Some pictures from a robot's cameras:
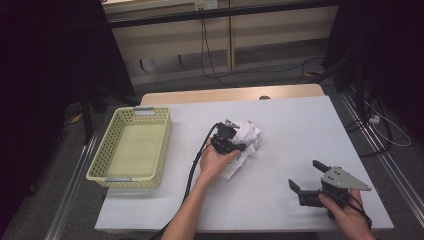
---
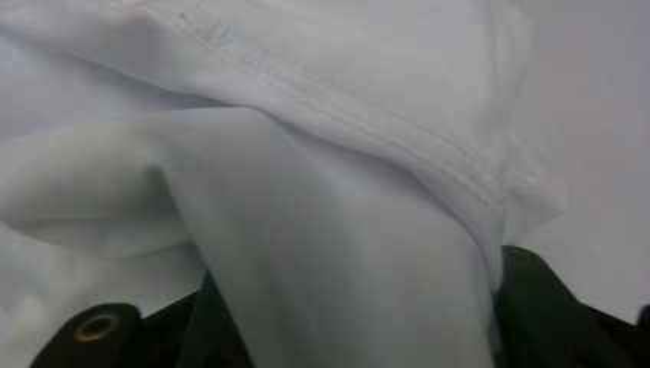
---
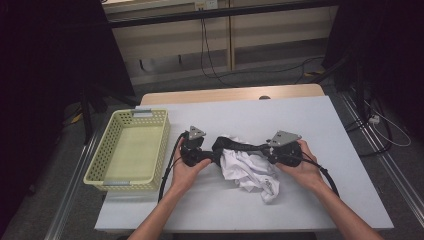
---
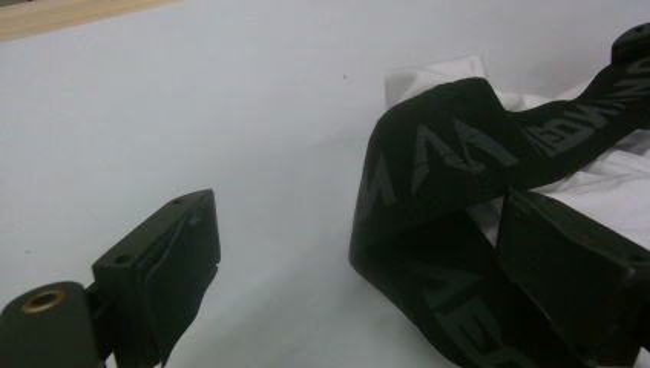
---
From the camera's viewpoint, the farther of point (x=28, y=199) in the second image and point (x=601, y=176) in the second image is point (x=601, y=176) in the second image.
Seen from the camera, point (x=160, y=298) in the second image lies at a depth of 10.1 cm.
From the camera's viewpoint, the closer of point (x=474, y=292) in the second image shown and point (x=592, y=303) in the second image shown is point (x=474, y=292) in the second image shown.
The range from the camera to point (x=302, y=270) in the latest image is 13.8 cm.
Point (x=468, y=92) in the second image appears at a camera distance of 12.9 cm.
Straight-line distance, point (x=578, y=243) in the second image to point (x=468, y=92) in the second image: 7.1 cm.
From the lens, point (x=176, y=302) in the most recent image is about 7.3 cm away.
